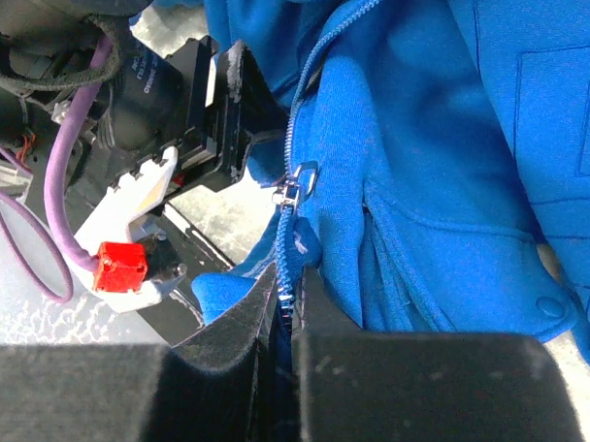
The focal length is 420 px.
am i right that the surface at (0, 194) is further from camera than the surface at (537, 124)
Yes.

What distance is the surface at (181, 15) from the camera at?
Looks like 357 millimetres.

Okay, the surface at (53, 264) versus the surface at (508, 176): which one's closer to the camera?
It looks like the surface at (508, 176) is nearer.

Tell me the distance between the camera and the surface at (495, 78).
Close to 198 millimetres.

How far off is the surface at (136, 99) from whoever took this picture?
Approximately 212 millimetres.

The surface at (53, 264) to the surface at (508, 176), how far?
That's roughly 464 millimetres.

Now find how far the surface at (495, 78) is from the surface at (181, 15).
roughly 271 millimetres

